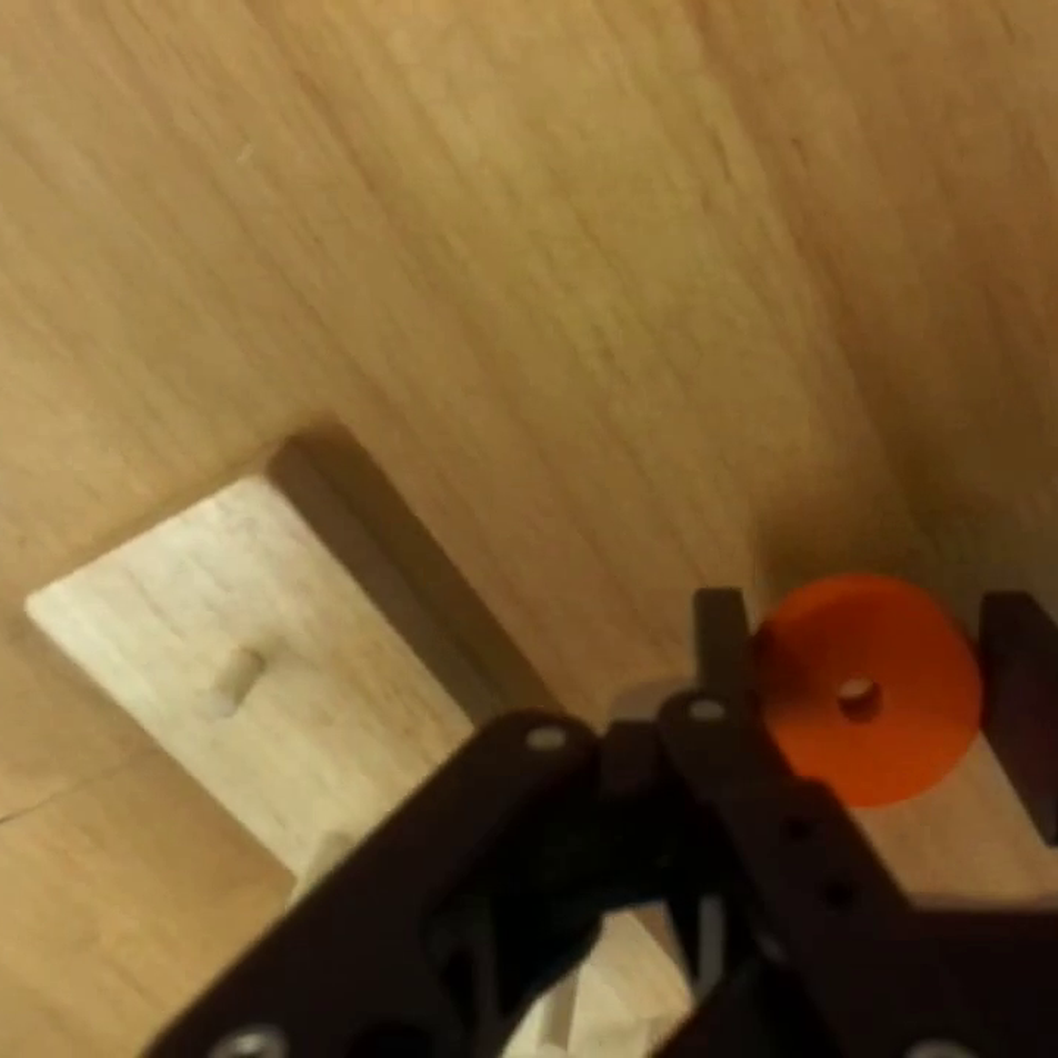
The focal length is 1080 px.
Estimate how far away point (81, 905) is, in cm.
23.1
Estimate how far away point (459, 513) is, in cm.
17.4
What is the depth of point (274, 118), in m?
0.144
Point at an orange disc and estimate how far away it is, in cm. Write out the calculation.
Position in the image: (860, 648)
Edges: (808, 585), (929, 786)
Span in pixels = √((929 − 808)² + (786 − 585)²) = 235 px
Real span ≈ 3.6 cm
Depth = focal length × real span ÷ span in pixels = 1080 × 3.6 ÷ 235 = 16.5 cm
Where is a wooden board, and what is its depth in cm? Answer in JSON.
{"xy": [266, 575], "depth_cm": 16.9}
